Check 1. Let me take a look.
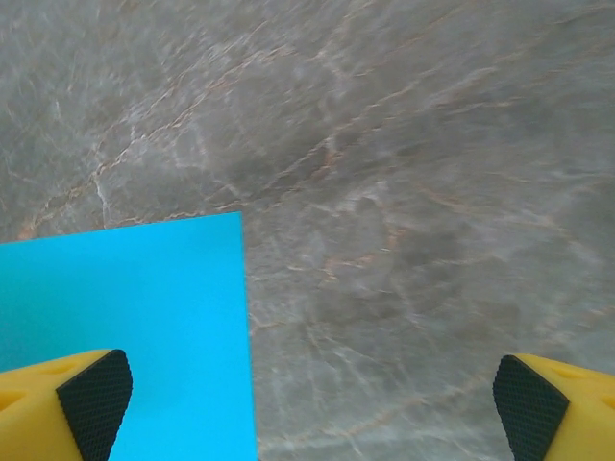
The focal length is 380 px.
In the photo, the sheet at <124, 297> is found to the left of the gripper.
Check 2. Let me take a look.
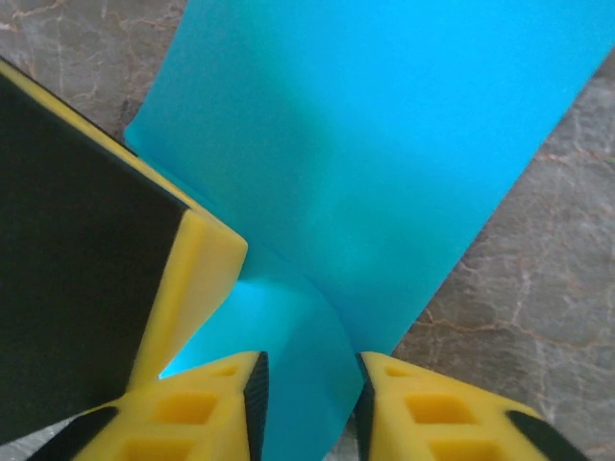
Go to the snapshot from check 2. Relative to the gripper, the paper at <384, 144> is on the right.
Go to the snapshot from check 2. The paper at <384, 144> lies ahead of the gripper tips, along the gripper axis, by 0.02 m.
